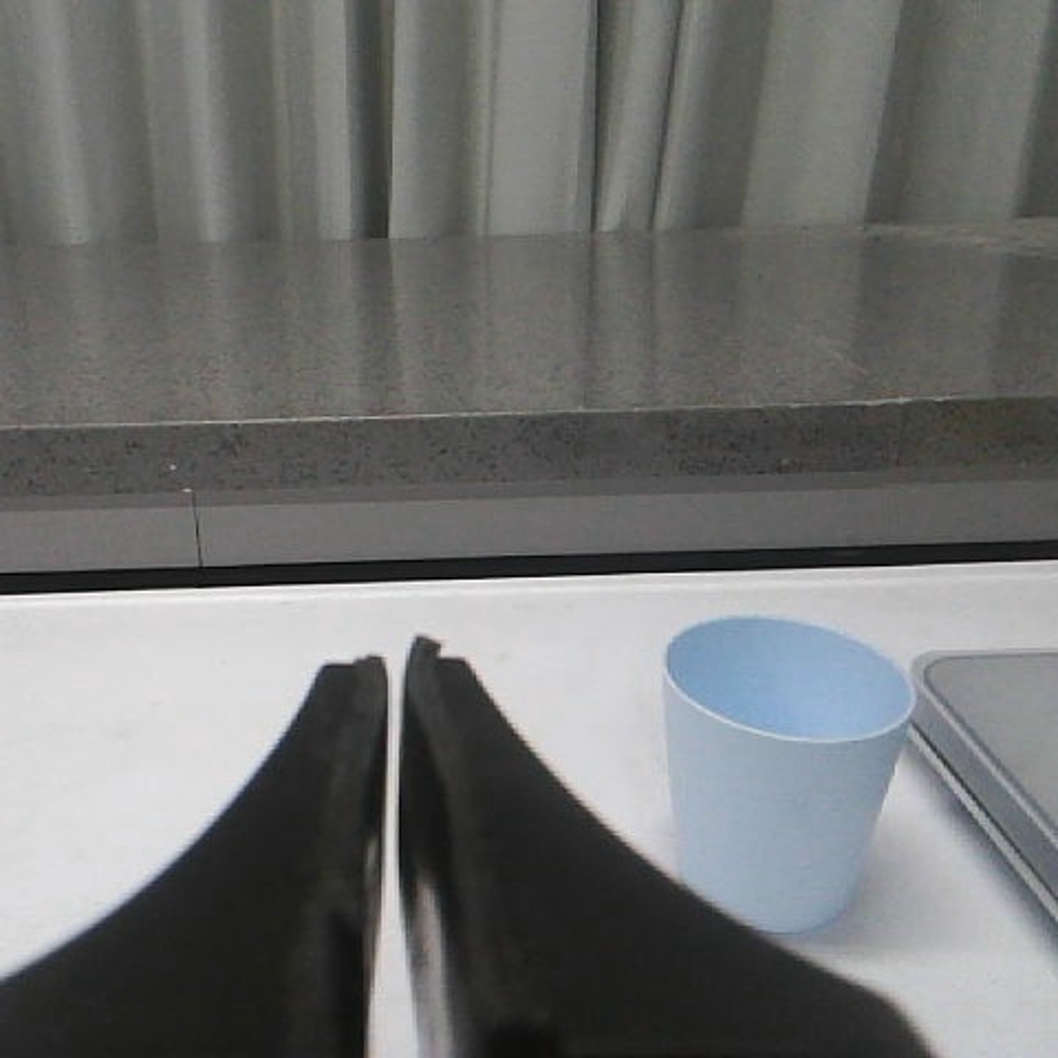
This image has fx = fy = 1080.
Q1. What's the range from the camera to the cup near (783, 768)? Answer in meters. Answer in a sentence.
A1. The camera sees the cup near (783, 768) at a depth of 0.320 meters.

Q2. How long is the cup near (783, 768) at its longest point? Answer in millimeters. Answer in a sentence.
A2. Tip to tip, the cup near (783, 768) measures about 102 millimeters.

